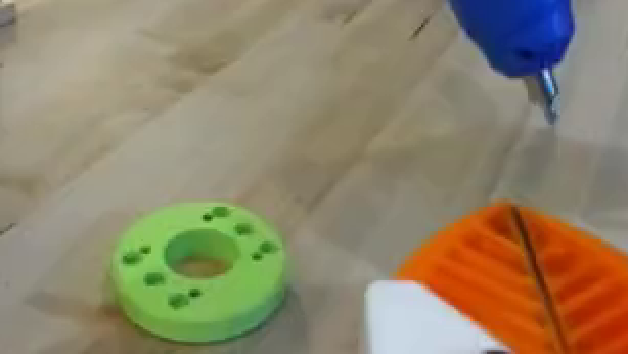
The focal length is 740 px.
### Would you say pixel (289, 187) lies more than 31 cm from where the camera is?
yes

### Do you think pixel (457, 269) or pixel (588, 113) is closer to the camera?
It's pixel (457, 269).

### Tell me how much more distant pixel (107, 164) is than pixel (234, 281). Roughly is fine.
That's about 10 cm.

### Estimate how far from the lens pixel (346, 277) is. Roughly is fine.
Pixel (346, 277) sits about 40 cm away.

